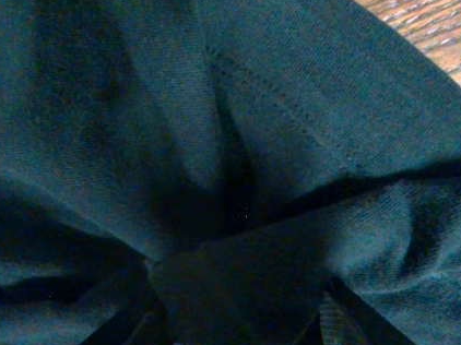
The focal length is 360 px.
Is the fabric at (192,146) at a distance of less than 0.078 meters from the tips of the gripper fingers?
Options: No | Yes
Yes
